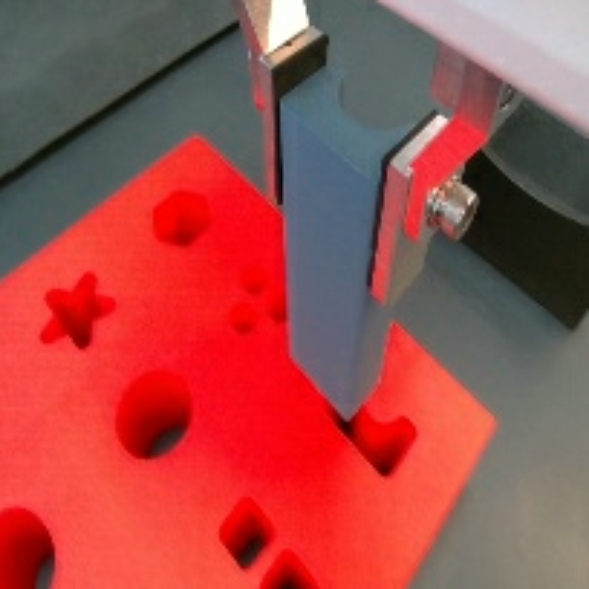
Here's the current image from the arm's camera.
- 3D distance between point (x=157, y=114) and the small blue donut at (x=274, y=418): no small blue donut visible
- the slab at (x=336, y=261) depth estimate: 5.5 inches
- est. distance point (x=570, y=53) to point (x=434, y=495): 6.5 inches
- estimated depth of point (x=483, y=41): 2.7 inches
